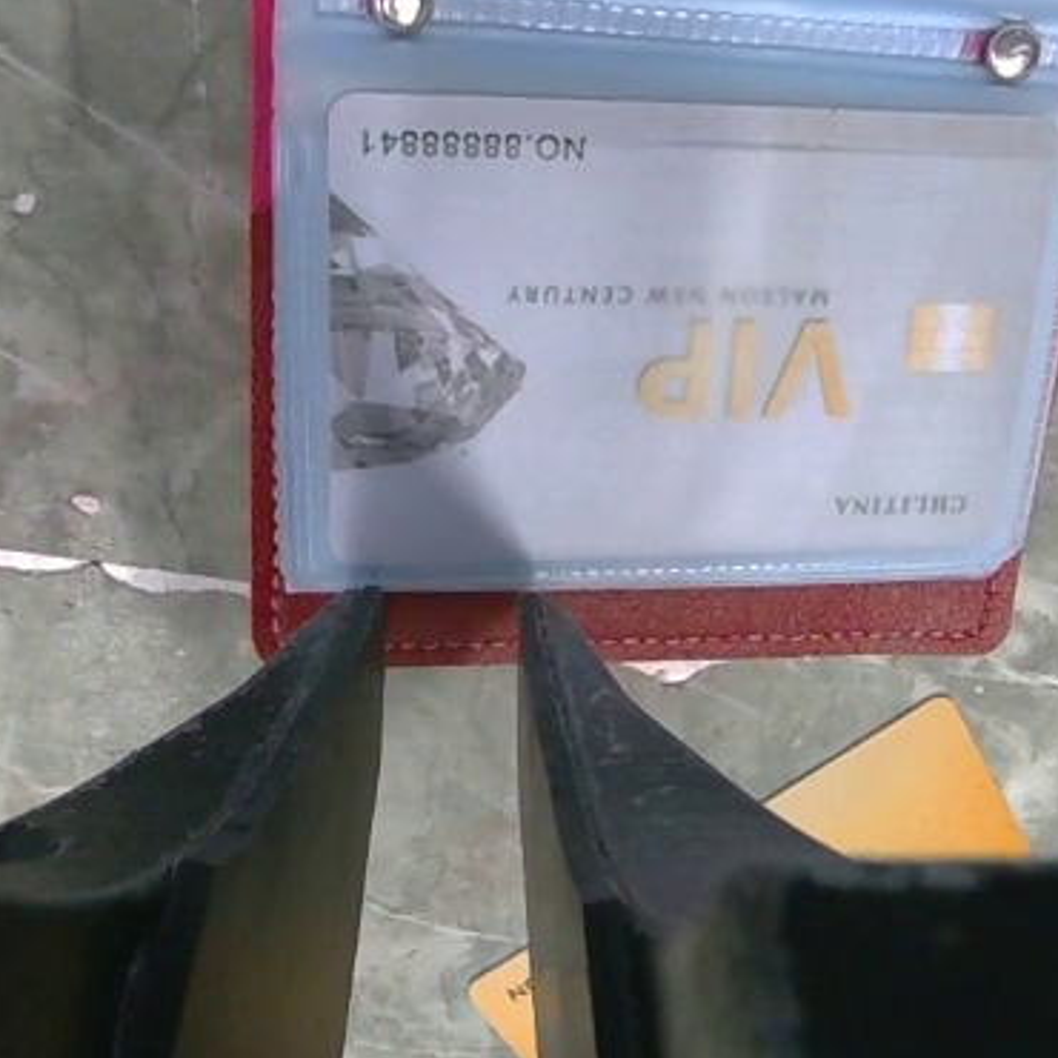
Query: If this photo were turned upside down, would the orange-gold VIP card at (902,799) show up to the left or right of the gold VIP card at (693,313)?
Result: Left
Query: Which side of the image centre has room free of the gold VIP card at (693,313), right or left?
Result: Left
